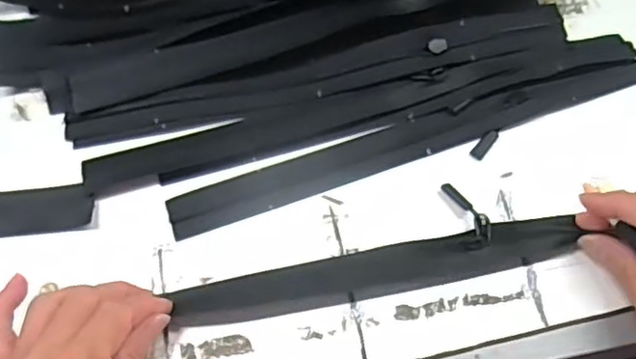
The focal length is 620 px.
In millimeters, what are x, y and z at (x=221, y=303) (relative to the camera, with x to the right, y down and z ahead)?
(-60, 77, 387)

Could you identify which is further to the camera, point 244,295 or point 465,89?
point 465,89

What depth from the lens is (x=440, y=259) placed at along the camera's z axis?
1.292 ft

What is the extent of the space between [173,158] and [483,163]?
0.211 m

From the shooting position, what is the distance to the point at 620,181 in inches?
16.31

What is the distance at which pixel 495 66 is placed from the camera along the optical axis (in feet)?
1.457

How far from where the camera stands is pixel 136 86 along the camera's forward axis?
1.433 feet

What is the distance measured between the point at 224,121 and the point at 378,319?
0.562ft

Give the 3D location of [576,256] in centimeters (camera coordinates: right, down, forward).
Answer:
(16.5, 4.9, 39.9)

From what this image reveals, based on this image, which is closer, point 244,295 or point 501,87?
point 244,295

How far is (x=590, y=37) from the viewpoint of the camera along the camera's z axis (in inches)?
18.63

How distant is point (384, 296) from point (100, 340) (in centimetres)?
16.9

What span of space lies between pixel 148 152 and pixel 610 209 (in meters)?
0.295

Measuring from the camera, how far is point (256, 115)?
0.437m

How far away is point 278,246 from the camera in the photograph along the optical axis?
401 millimetres

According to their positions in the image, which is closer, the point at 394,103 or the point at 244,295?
the point at 244,295

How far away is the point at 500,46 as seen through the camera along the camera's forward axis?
0.448m

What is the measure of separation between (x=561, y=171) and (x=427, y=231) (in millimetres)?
104

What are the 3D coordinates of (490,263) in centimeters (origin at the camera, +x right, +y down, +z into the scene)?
(10.9, 5.3, 39.6)

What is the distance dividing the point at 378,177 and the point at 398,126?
4.1 cm

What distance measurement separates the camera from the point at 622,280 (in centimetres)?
37.2
